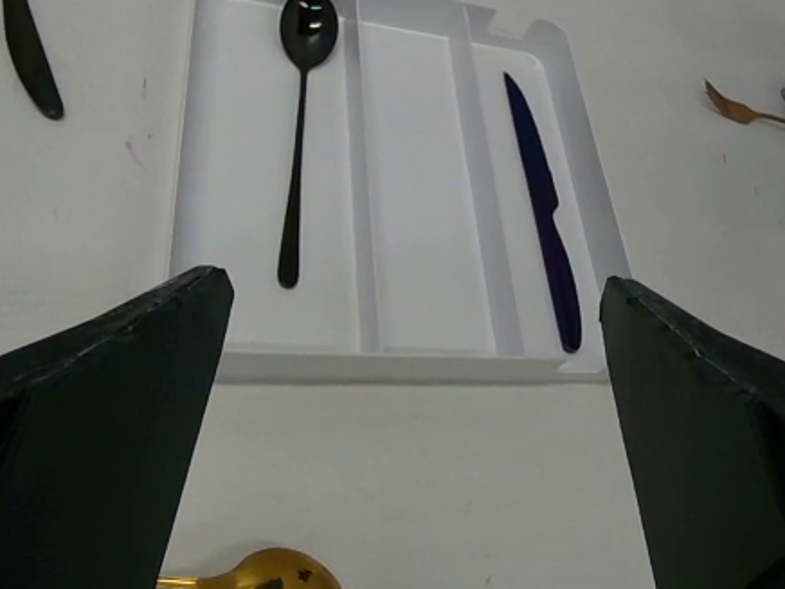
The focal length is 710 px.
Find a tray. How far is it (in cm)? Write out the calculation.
Pixel: (422, 287)
Edges: (181, 162), (609, 200)
Size in the image = √((609 − 181)² + (200 − 162)²) = 430 px
True size ≈ 26.6 cm
Depth = focal length × true size / size in the image = 710 × 26.6 / 430 = 43.9 cm
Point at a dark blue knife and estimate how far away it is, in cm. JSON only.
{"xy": [541, 186], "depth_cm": 47.8}
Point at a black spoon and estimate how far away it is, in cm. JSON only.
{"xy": [308, 20], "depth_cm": 44.8}
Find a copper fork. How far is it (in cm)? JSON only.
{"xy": [740, 114], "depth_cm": 61.0}
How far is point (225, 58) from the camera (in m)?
0.440
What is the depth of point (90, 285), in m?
0.342
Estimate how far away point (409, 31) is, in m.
0.510
